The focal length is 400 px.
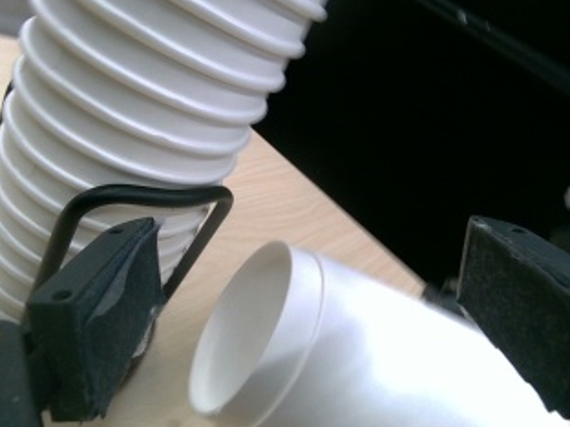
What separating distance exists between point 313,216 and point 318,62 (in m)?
0.883

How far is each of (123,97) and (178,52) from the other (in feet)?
0.072

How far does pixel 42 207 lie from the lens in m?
0.132

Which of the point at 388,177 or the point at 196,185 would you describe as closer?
the point at 196,185

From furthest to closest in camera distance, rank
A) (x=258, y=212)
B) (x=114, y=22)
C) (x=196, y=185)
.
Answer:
(x=258, y=212), (x=196, y=185), (x=114, y=22)

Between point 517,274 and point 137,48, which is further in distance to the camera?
point 137,48

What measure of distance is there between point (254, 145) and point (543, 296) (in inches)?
20.98

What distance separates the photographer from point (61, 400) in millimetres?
65

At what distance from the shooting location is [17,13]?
1.408 m

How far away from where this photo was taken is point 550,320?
0.240 ft

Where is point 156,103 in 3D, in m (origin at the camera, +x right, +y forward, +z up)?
(-0.039, 0.118, 0.033)

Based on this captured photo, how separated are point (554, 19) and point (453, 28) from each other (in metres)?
0.216

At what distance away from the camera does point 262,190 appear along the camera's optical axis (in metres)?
0.482

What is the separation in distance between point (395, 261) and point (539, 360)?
46.9cm

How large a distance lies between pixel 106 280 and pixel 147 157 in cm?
6.3

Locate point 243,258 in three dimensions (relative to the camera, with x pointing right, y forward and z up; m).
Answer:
(-0.037, 0.356, -0.040)

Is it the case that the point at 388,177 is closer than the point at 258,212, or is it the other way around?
the point at 258,212

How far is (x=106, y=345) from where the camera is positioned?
7.0cm

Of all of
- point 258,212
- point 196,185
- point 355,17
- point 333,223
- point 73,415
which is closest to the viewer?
point 73,415

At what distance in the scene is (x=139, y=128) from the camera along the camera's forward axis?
4.68 inches

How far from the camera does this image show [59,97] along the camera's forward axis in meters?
0.119

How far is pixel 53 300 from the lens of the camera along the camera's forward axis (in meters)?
0.062

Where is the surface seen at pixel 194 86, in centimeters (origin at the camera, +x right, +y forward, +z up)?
(-2.8, 11.9, 3.9)
